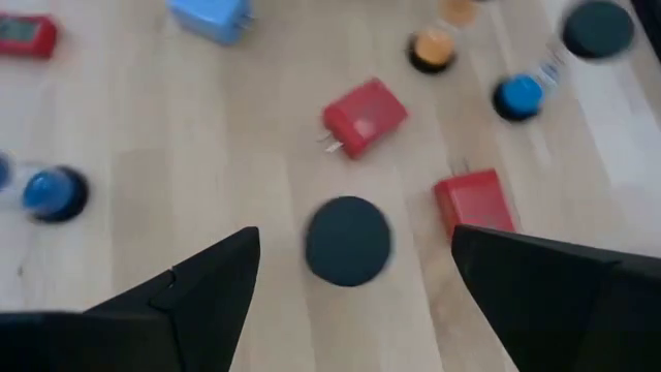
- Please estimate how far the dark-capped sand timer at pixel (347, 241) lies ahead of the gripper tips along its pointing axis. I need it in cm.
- 5.5 cm
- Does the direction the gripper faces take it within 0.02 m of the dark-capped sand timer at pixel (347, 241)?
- No
